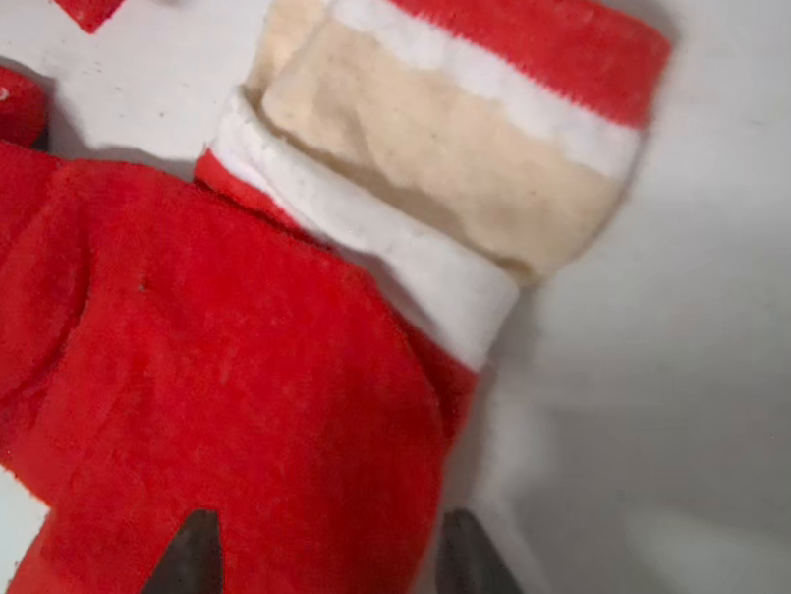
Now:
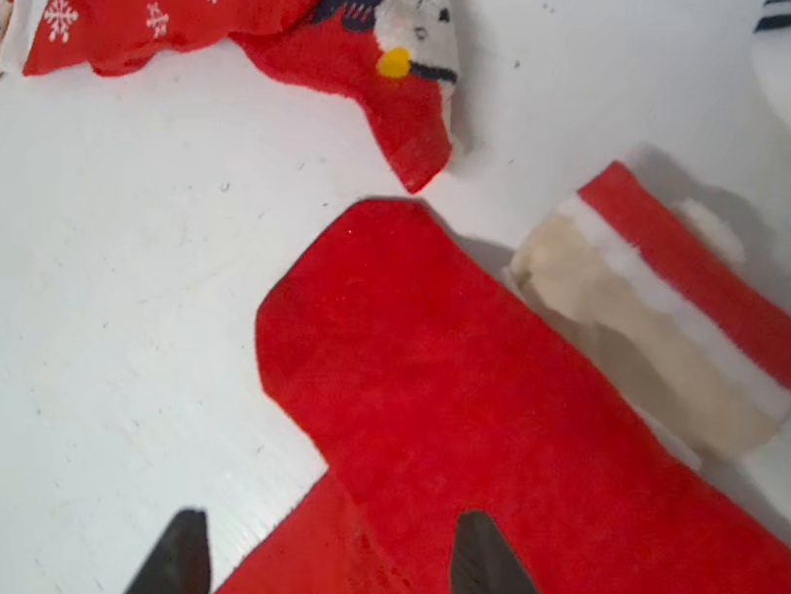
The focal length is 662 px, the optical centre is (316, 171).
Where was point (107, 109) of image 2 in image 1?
out of view
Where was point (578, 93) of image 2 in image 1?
out of view
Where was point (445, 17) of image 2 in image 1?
out of view
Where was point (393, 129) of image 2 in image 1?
out of view
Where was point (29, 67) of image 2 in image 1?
out of view
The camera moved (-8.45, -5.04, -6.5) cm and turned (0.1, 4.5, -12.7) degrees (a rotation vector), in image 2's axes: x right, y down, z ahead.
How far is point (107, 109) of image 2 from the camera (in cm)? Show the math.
In image 1: out of view, so can't triangulate
Depth ≈ 32.1 cm
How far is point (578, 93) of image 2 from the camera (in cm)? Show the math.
In image 1: out of view, so can't triangulate
Depth ≈ 22.2 cm
